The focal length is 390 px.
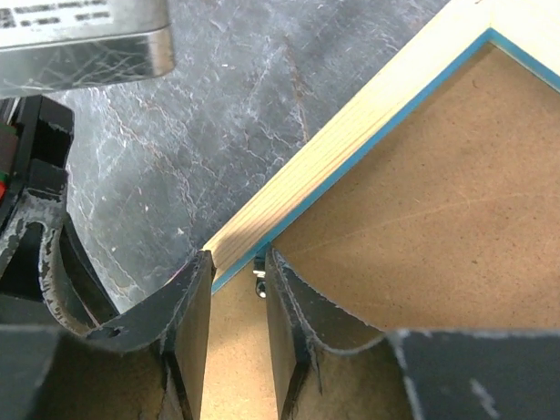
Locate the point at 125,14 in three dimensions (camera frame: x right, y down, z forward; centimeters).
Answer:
(-2.8, -3.6, 7.0)

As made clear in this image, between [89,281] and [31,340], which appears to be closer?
[31,340]

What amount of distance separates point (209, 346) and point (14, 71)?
0.13 metres

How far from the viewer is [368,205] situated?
142 millimetres

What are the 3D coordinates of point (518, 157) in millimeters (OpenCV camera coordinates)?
(70, -15, 122)

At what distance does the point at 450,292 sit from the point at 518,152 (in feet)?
0.15

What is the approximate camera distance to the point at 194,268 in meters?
0.12

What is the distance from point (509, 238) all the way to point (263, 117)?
4.04 inches

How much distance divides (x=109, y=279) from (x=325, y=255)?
0.13 m

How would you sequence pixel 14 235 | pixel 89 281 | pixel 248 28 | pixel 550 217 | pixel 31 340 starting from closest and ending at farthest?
pixel 31 340 → pixel 14 235 → pixel 550 217 → pixel 89 281 → pixel 248 28

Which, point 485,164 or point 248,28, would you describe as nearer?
point 485,164

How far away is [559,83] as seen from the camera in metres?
0.12

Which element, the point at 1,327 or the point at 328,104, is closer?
the point at 1,327

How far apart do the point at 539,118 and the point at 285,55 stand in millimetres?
97

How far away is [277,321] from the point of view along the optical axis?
0.333 feet

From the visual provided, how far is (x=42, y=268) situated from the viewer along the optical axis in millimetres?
96

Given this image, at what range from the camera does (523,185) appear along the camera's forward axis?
0.12m

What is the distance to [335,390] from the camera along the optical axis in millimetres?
52

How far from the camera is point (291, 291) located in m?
0.10

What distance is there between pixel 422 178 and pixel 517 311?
1.88 inches

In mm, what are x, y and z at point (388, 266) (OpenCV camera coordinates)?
(36, 19, 137)

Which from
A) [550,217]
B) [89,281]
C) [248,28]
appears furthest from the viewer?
[248,28]

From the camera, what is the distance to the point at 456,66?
0.13m
